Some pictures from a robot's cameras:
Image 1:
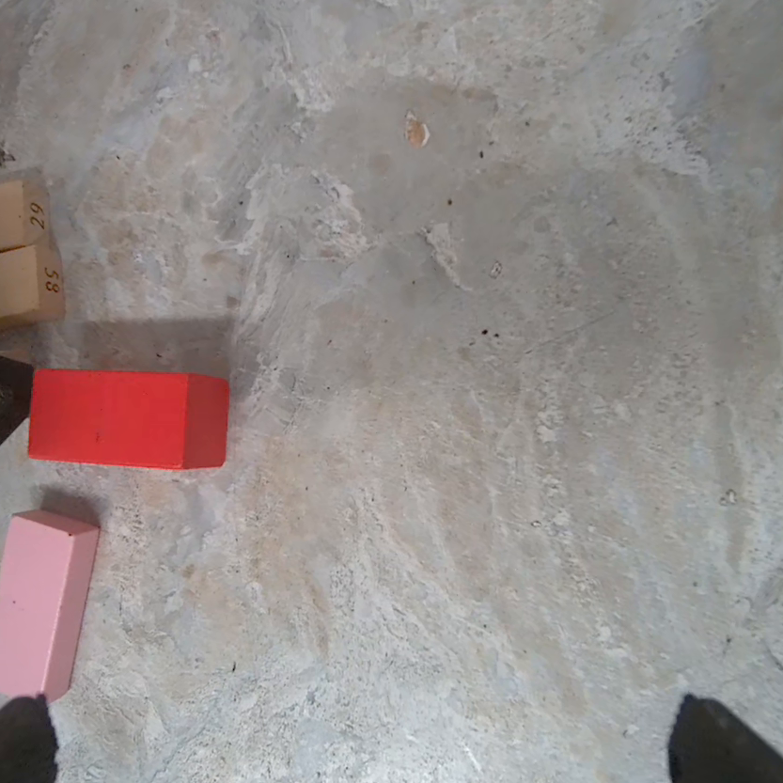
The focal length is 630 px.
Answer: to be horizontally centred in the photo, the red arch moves right.
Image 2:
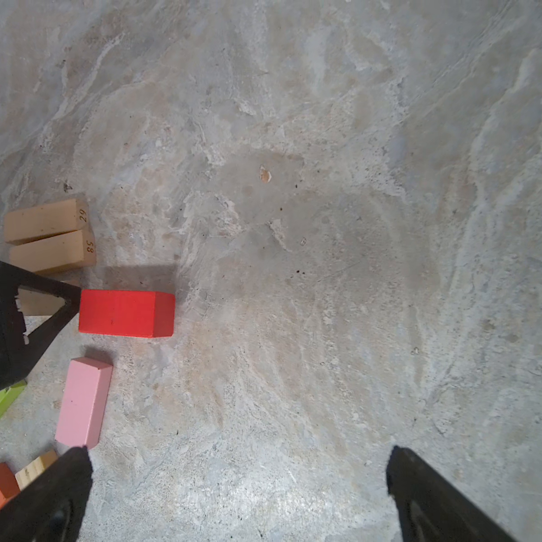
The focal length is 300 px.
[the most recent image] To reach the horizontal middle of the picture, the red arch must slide right.
